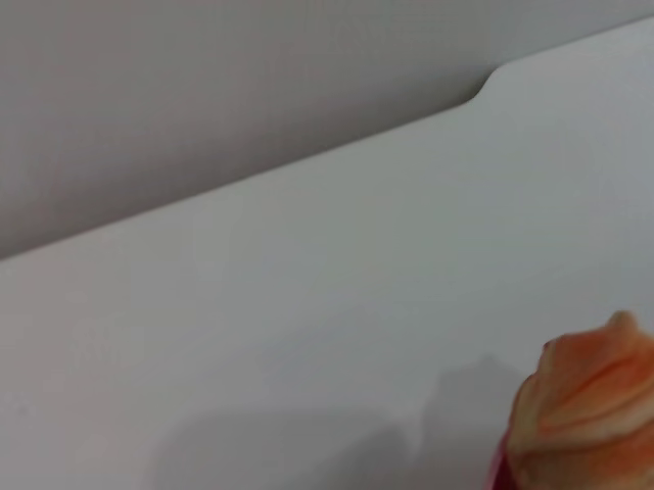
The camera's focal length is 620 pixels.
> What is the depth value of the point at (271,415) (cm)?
Roughly 27.9 centimeters from the viewpoint.
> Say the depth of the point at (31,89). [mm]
The camera is 291 millimeters from the point at (31,89).
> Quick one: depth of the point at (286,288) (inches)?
12.7 inches or so.
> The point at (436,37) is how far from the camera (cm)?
Somewhere near 39.9 centimeters.
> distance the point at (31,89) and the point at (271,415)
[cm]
Around 18.7 centimeters, point to point.
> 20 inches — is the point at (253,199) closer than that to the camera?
yes
